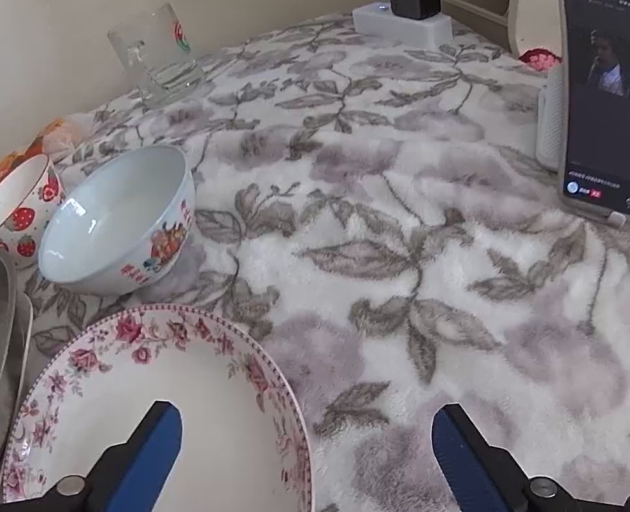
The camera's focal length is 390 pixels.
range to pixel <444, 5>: 0.461 meters
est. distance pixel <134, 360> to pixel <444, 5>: 0.576 meters
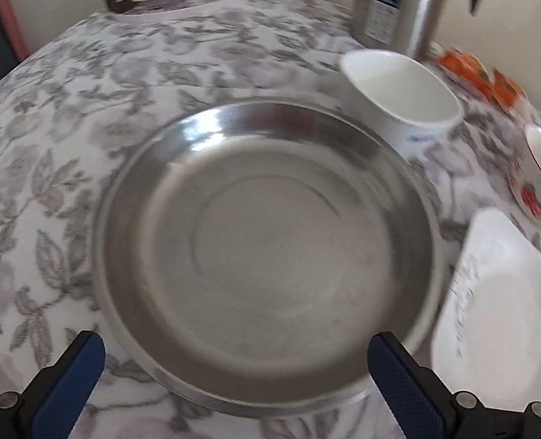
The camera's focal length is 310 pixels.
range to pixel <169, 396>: 0.159 meters
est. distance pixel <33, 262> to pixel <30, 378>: 0.091 meters
